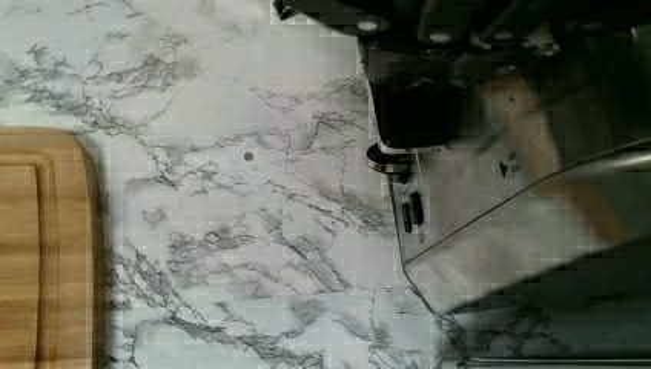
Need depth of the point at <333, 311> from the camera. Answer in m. Measured from the camera, the point at <333, 311> is 0.268 metres away.
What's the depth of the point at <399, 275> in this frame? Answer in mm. The point at <399, 275> has a depth from the camera of 280 millimetres.
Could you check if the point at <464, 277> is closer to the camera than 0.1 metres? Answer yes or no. no
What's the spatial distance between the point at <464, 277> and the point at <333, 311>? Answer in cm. The actual distance between the point at <464, 277> and the point at <333, 311> is close to 9.2 centimetres.
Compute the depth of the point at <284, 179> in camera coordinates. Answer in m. Seen from the camera, the point at <284, 179> lies at a depth of 0.292 metres.
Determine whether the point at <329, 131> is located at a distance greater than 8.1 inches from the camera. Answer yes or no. yes
